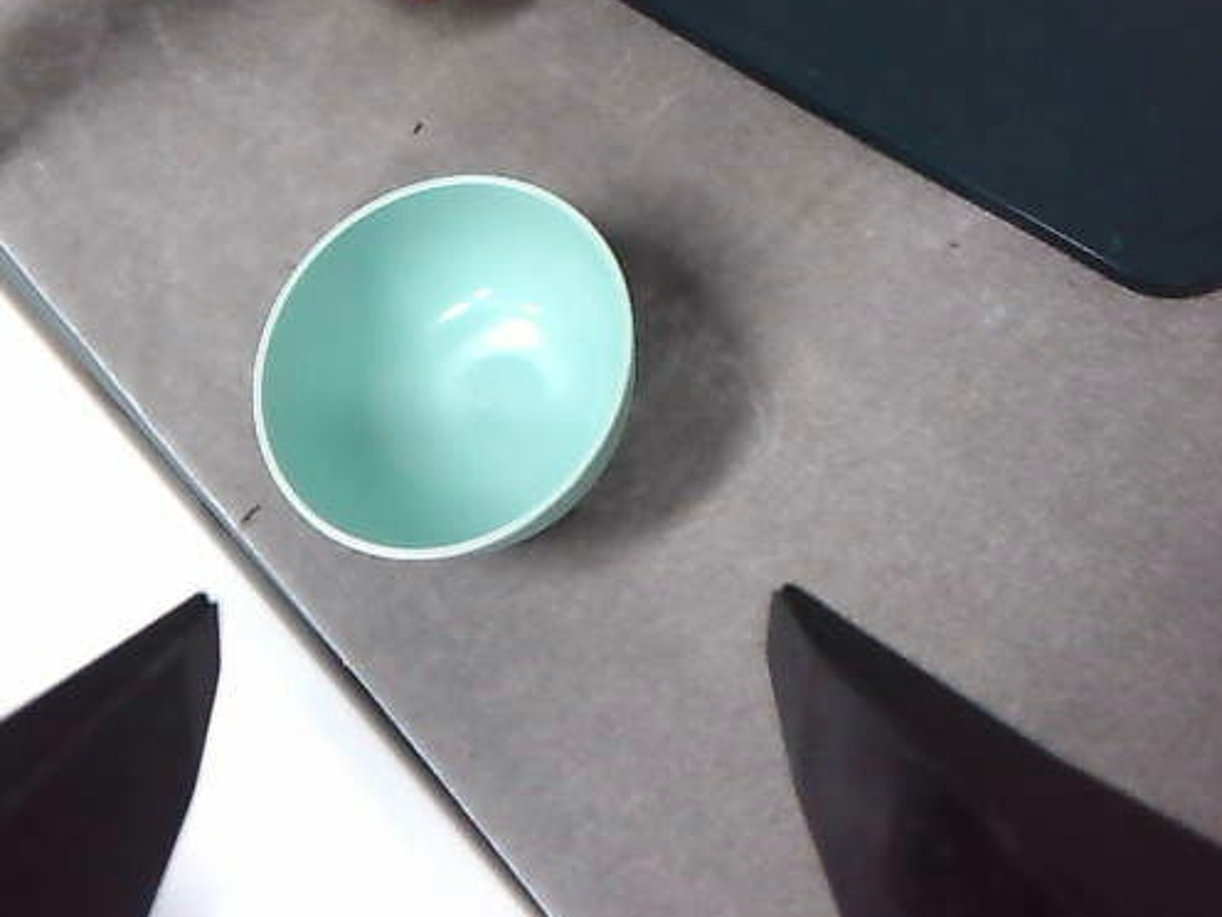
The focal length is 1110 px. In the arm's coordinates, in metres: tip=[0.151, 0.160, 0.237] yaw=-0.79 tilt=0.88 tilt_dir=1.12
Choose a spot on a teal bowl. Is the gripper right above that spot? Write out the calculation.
Teal bowl: pixel (442, 373)
Going straight down, the gripper lands at: (778, 783)
Error right in the image: about -0.098 m
Error up in the image: about 0.132 m
Image right, in the arm's axes = (cos(yaw), sin(yaw)) = (cos(-0.79), sin(-0.79)) = (0.704, -0.710)
Image up, in the arm's axes = (-sin(yaw), cos(yaw)) = (0.710, 0.704)
Move = error right * image right + error up * image up = -0.098 * (0.704, -0.710) + 0.132 * (0.710, 0.704) = (0.025, 0.163) m
New position = tip + move = (0.151, 0.160) + (0.025, 0.163) = (0.176, 0.323) m
Distance to move = sqrt(0.025^2 + 0.163^2) = 0.165 m
Lined up (within 0.02 m)? 0.165 >= 0.02, so no
